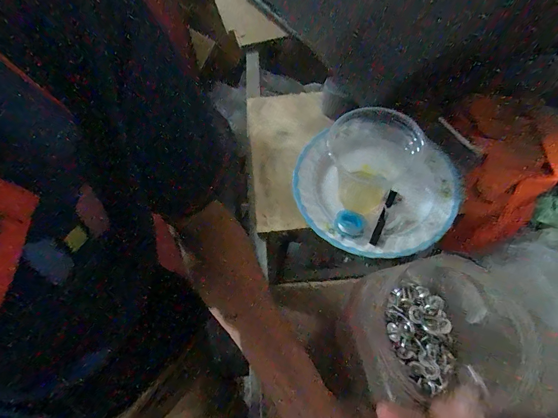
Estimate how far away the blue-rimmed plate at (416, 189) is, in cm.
47.2
